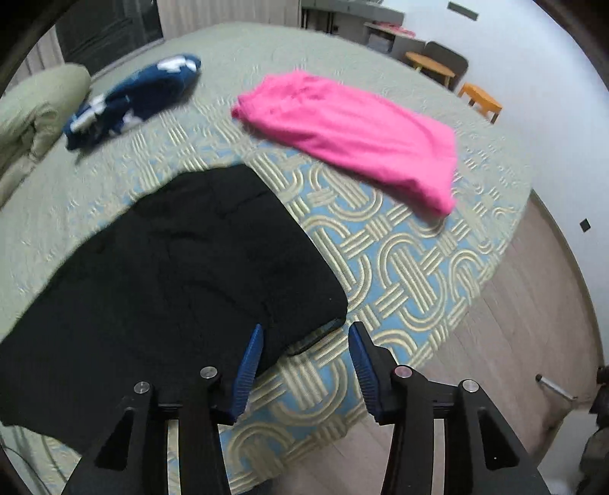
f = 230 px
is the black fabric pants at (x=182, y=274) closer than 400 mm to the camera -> yes
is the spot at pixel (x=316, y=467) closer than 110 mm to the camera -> no
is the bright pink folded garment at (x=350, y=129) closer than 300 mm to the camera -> yes
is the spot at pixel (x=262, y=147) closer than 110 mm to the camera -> no
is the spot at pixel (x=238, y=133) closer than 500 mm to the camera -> yes
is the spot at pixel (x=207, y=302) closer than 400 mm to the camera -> yes
